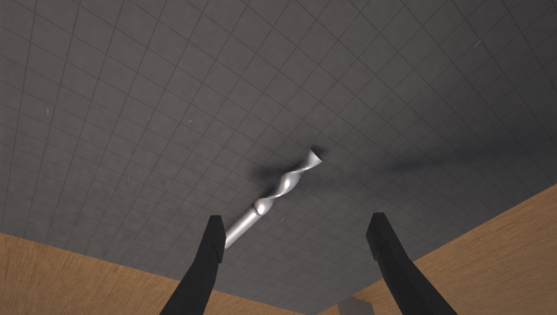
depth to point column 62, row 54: 12.0 cm
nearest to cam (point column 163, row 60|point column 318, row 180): point column 163, row 60
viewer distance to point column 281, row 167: 17.1 cm
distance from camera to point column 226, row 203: 19.0 cm
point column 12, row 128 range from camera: 14.3 cm
